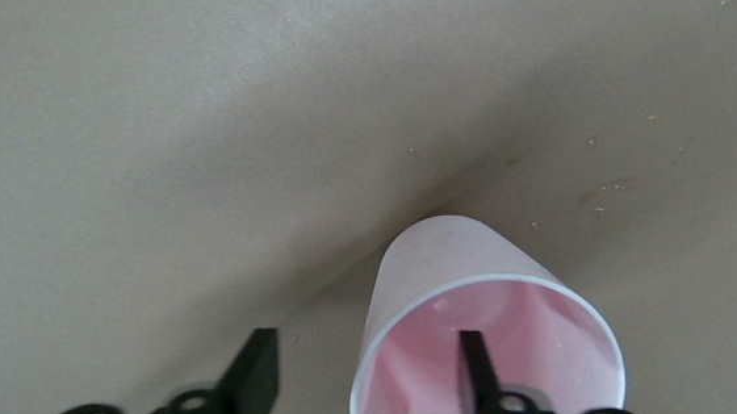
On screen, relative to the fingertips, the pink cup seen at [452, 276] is higher.
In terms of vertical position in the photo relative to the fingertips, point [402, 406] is further down.
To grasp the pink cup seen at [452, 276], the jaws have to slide right.
